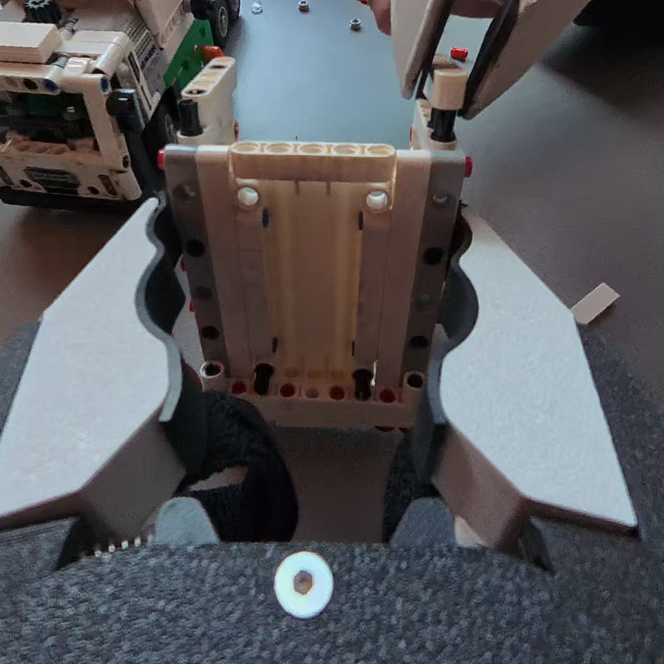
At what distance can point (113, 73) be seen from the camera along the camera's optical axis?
177mm

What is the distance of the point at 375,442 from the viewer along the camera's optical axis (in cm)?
17.6

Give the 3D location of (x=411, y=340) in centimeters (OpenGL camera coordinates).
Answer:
(2.2, -0.1, -13.8)

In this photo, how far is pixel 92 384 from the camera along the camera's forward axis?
0.255ft

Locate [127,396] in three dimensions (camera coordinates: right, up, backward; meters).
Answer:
(-0.033, -0.009, -0.076)

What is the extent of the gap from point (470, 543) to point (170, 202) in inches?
3.73

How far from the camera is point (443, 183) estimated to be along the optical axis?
0.109 metres

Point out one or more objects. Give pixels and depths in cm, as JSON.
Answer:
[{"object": "counter", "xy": [571, 179], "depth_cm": 23.1}]

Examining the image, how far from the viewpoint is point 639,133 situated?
0.808ft

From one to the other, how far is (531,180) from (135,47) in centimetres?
19.6

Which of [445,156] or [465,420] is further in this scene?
[445,156]

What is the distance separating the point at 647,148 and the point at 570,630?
26.6cm

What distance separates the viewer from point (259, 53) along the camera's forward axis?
27.9 centimetres

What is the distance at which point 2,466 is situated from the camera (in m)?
0.067

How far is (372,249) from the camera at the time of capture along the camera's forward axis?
0.120 meters

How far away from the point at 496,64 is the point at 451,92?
0.014 meters
